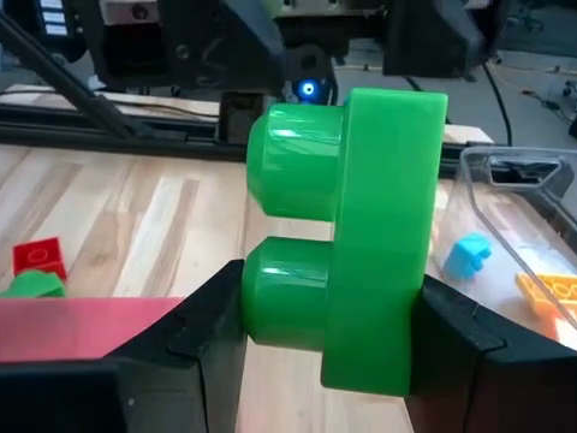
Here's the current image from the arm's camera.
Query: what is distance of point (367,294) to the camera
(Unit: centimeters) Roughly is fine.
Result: About 8 cm.
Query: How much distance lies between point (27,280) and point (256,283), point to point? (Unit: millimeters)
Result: About 249 mm apart.
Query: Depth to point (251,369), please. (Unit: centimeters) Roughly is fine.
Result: About 27 cm.
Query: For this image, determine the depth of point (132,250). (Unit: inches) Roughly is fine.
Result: Depth: 13 in.
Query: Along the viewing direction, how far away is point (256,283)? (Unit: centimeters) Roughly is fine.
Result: Looks like 9 cm.
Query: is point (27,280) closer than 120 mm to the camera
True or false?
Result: False
